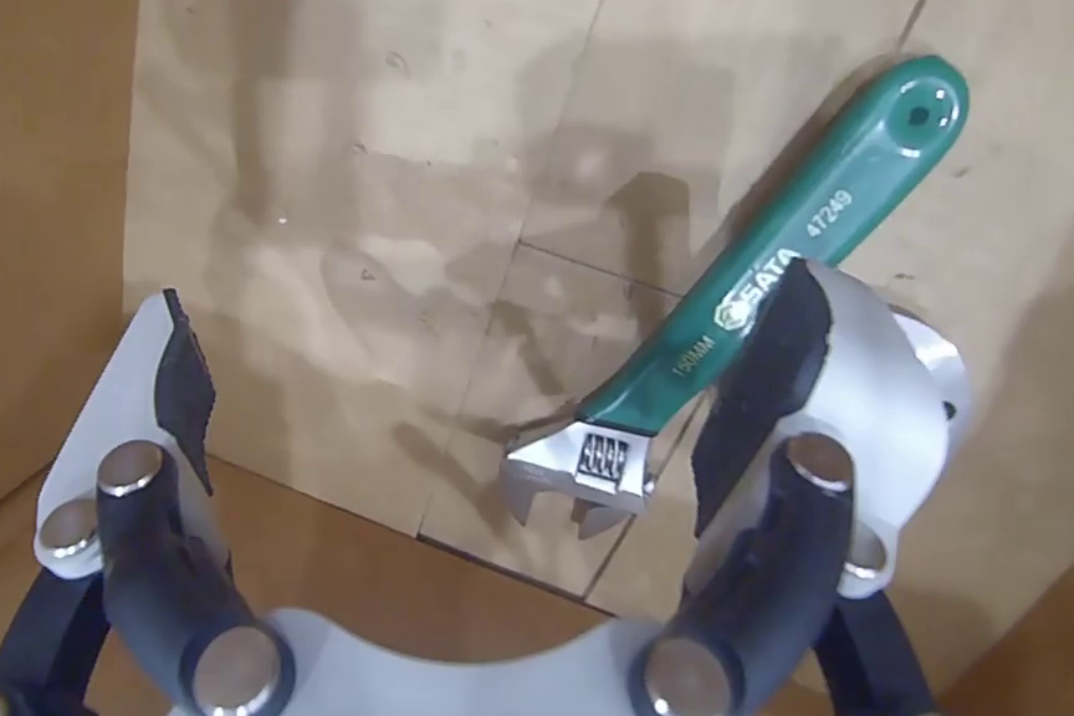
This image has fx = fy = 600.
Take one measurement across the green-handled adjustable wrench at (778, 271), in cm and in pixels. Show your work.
Actual size ≈ 13.6 cm
Opposite edges: (559, 492), (965, 85)
Size in the image = √((965 - 559)² + (492 - 85)²) = 575 px
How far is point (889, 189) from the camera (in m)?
0.12
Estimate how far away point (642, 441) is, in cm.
16.0
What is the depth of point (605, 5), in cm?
12.8
